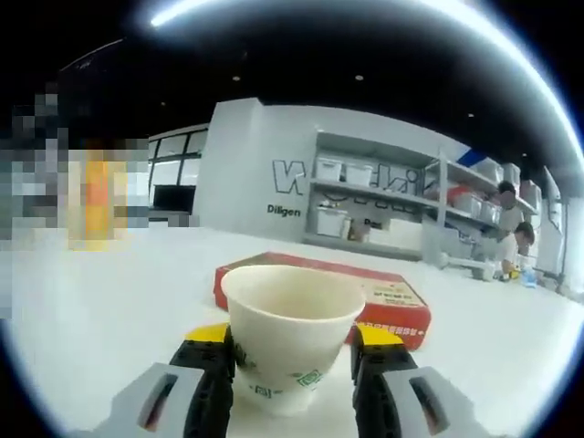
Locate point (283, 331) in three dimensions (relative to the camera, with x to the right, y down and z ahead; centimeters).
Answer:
(-0.4, 3.4, 6.3)

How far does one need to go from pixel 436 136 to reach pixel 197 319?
11.594 ft

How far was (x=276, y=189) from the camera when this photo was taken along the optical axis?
255.1cm

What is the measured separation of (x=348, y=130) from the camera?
235.5 centimetres

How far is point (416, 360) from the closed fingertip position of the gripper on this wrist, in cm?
12.9

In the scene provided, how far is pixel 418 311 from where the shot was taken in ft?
0.513

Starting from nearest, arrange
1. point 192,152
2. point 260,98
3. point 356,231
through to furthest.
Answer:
point 356,231 → point 260,98 → point 192,152

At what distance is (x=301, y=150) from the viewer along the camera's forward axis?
96.93 inches

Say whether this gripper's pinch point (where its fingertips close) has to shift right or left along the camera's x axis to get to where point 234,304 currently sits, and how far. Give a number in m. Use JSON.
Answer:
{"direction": "left", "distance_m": 0.036}

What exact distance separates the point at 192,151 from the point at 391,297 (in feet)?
13.703

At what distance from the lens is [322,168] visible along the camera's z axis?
6.226ft

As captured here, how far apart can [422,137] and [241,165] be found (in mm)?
2765

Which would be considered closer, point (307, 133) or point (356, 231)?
point (356, 231)

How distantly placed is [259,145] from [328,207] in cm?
143.5

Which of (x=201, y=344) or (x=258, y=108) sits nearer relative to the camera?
(x=201, y=344)

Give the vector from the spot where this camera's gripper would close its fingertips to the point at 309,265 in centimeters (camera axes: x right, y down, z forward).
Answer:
(1.3, -1.3, 16.6)

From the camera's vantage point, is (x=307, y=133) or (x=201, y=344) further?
(x=307, y=133)

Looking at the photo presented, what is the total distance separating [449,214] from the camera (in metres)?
1.960

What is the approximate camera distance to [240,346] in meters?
0.076

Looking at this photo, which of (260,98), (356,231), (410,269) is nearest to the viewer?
(410,269)

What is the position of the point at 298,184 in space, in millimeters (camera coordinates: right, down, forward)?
(64, -702, 2515)

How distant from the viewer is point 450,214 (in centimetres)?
195.0

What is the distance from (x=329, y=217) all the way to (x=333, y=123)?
1529mm

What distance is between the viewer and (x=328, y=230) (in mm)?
1905

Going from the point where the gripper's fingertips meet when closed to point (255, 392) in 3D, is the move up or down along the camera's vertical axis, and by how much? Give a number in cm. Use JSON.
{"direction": "down", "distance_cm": 3.1}

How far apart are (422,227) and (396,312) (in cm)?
207.9

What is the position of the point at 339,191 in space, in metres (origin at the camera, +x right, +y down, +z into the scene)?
(0.586, -0.591, 2.376)
